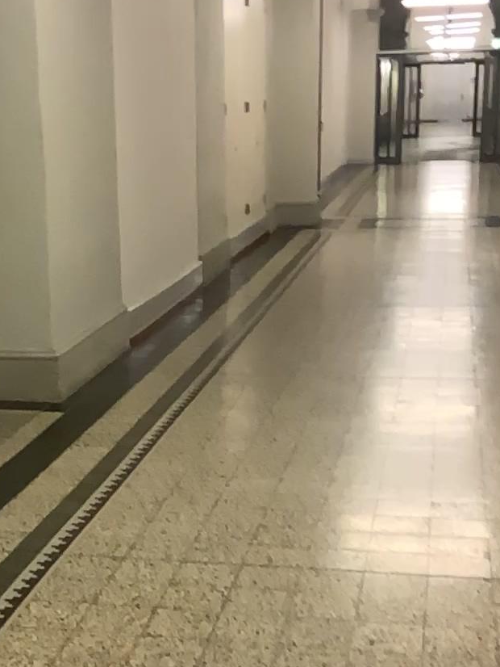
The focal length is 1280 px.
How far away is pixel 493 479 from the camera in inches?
198

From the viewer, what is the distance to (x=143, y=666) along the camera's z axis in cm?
342

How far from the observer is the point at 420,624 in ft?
12.2

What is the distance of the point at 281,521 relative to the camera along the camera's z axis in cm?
452

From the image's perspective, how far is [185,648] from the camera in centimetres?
353
